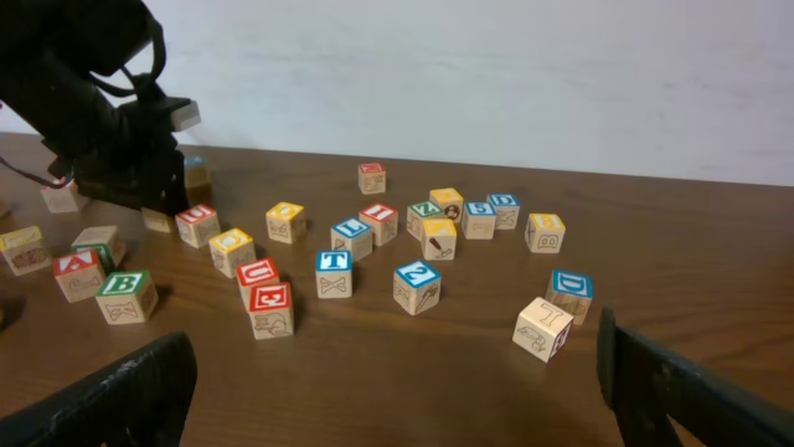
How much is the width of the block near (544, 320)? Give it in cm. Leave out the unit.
4
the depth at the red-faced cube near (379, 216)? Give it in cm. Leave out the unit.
41
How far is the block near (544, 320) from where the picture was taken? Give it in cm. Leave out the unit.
30
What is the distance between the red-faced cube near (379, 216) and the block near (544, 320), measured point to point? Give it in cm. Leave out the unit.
19
